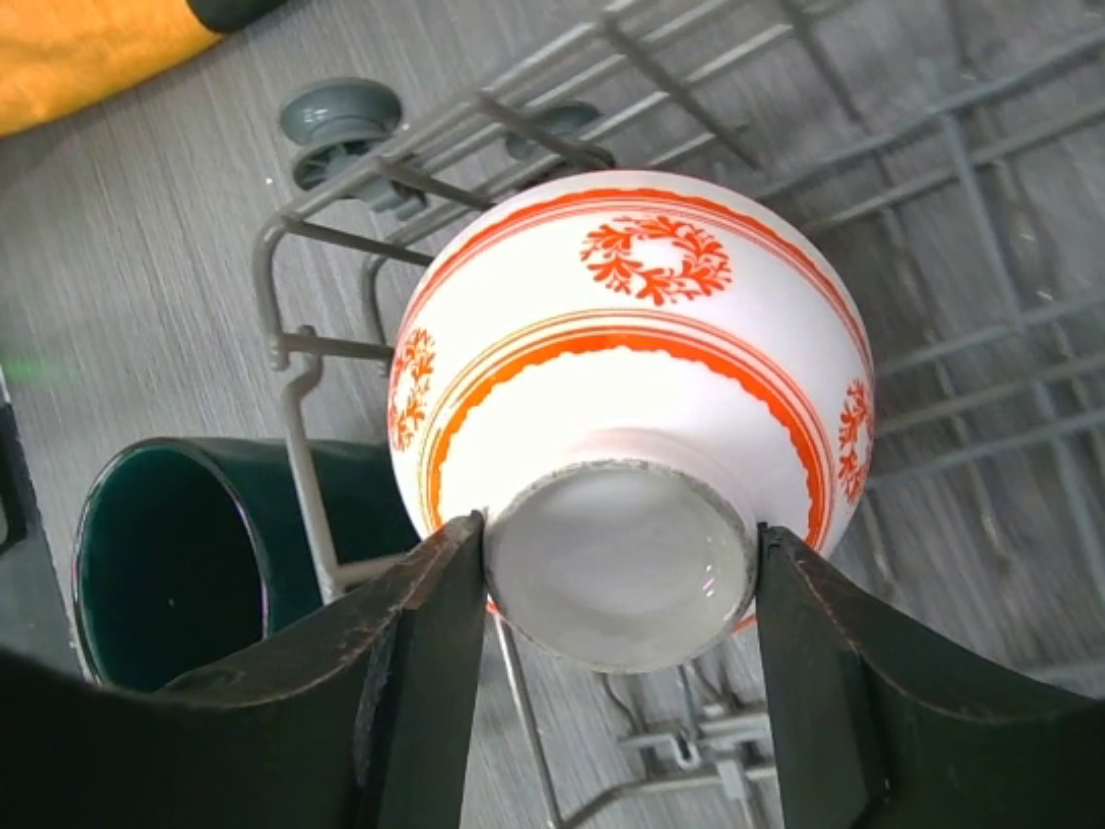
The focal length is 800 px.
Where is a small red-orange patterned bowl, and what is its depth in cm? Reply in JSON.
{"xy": [630, 376], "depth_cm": 13.6}
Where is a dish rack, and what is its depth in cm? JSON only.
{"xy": [1055, 330], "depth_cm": 19.5}
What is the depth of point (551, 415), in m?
0.137
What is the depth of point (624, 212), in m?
0.147
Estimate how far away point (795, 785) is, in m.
0.117
